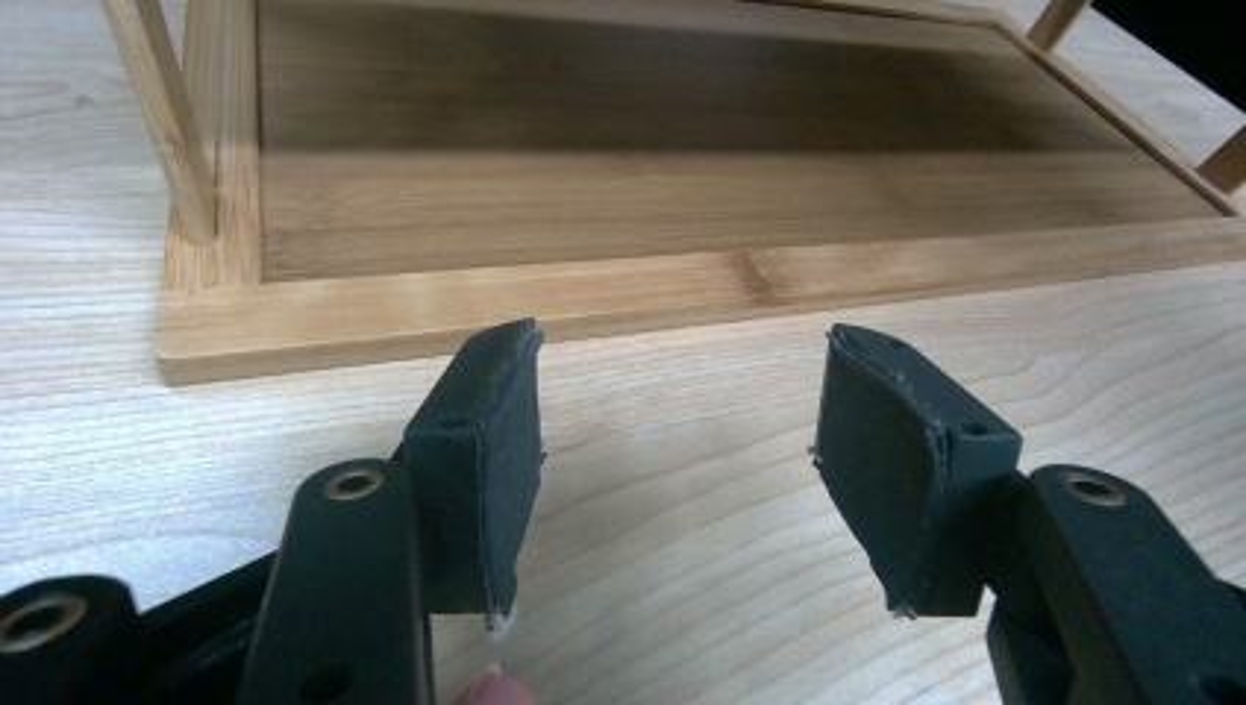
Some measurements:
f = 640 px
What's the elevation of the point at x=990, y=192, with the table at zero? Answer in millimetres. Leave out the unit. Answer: 0
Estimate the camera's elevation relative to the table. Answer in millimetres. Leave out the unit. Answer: 132
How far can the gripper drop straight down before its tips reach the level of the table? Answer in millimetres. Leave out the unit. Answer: 45
